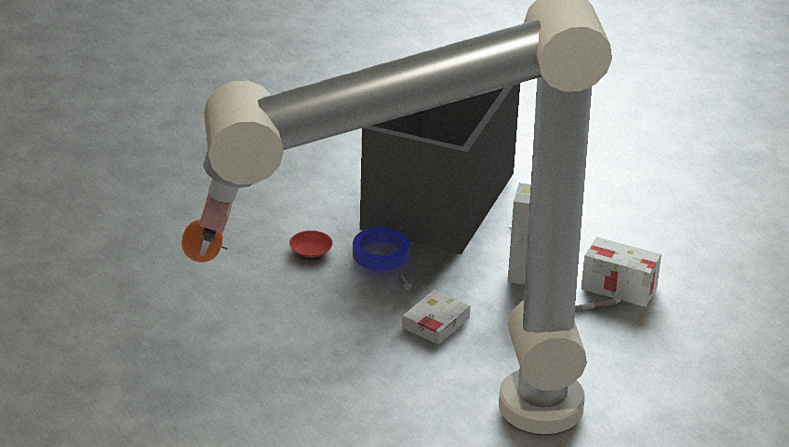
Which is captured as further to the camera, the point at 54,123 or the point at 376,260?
the point at 54,123

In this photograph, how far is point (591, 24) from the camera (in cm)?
274.2

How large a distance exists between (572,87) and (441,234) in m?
0.80

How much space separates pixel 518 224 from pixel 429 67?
2.288ft

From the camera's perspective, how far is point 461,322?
3.36 m

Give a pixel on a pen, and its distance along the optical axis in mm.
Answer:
(596, 304), 3412 mm

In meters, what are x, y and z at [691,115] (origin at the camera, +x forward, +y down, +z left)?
(3.977, -0.221, -0.607)

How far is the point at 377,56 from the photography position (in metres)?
4.14

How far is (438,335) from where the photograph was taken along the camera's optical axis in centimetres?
330.7

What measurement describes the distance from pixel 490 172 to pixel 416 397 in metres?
0.57

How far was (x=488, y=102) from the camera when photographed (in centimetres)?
369.6

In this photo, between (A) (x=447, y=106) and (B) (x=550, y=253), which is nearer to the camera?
(B) (x=550, y=253)

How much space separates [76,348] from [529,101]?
1181mm

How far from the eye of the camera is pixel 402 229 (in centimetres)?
356.2

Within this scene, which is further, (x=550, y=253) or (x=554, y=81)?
(x=550, y=253)

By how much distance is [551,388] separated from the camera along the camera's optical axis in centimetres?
309.0

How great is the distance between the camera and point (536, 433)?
3.13 m

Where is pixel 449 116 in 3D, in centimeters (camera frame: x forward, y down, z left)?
(374.5, -20.5, -10.7)
